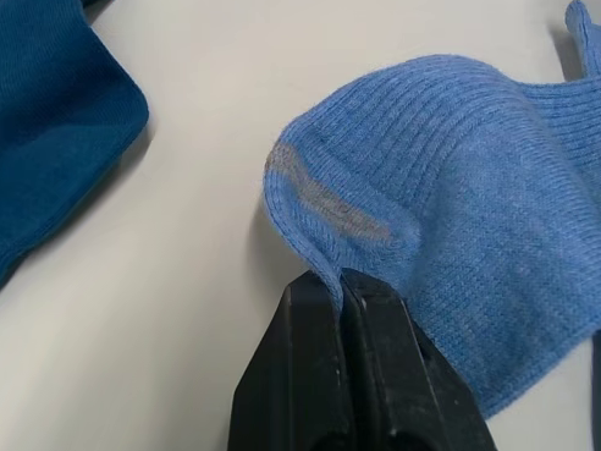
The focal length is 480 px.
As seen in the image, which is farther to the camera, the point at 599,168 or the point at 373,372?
the point at 599,168

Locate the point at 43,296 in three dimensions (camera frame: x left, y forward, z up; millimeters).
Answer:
(64, 117, -18)

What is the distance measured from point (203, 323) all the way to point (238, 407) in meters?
0.05

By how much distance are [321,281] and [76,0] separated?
111 mm

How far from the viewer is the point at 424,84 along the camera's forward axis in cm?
10.7

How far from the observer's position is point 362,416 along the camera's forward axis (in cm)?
6.3

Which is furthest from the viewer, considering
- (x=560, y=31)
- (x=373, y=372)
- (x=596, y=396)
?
(x=560, y=31)

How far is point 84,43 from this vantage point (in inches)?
5.14

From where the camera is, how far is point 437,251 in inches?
3.81

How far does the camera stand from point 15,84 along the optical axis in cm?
13.0

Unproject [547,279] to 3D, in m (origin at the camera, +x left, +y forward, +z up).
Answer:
(-0.042, 0.084, -0.009)

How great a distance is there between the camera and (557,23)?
0.17 metres

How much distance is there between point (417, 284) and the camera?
0.319 ft

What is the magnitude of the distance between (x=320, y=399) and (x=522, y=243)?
52mm

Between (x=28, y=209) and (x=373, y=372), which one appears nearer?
(x=373, y=372)

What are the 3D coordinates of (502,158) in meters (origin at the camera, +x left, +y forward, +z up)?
(-0.042, 0.102, 0.014)

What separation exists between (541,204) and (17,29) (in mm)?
145

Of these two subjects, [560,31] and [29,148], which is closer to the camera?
[29,148]

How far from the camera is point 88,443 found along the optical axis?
0.10 metres

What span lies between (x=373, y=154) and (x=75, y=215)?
0.266ft

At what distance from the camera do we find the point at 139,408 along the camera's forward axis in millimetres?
102

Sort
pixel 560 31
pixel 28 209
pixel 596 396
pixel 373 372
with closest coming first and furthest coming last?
1. pixel 373 372
2. pixel 596 396
3. pixel 28 209
4. pixel 560 31

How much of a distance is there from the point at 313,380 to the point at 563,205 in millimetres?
65
